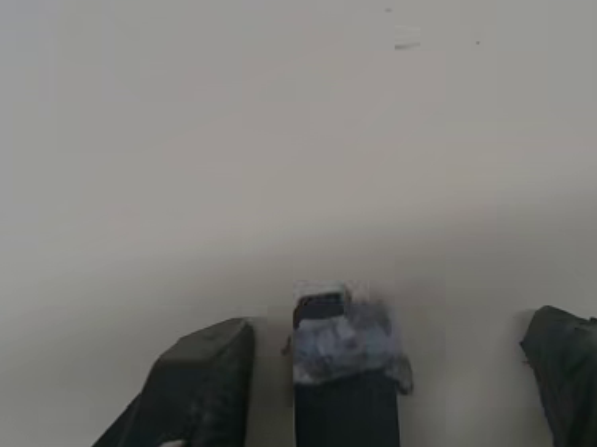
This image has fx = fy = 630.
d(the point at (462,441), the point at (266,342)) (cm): 3.5
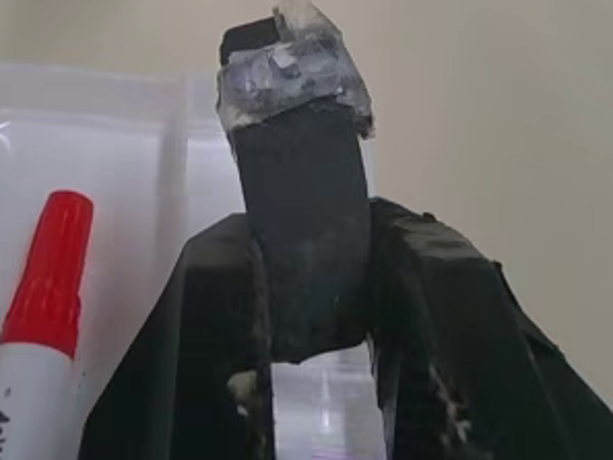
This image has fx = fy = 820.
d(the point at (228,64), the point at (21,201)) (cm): 8.3
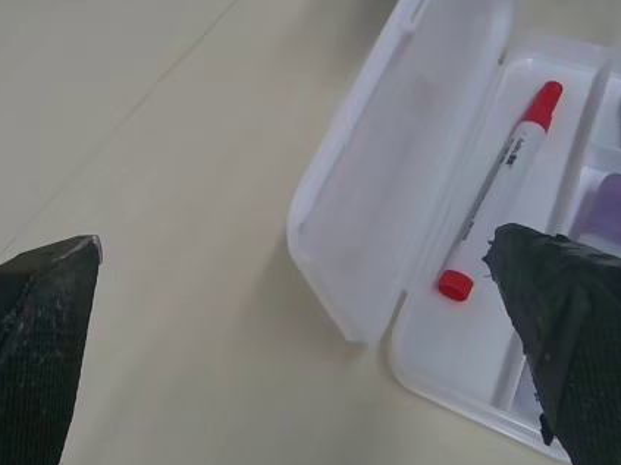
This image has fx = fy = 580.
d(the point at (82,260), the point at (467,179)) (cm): 22.3
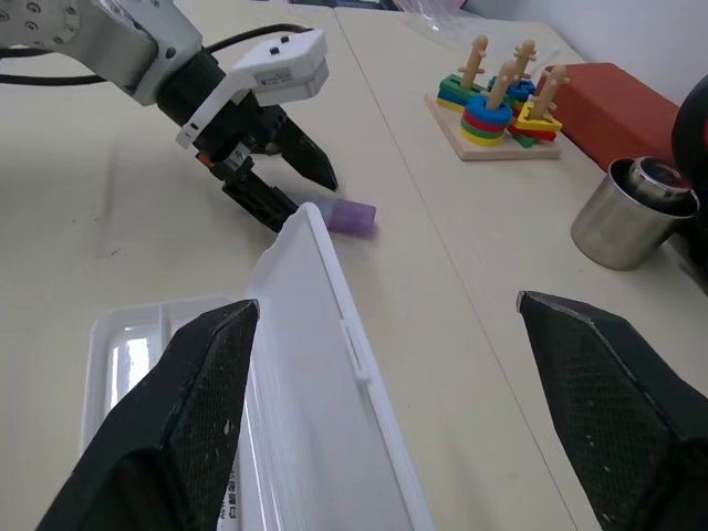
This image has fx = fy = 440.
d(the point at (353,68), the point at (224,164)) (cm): 35.1
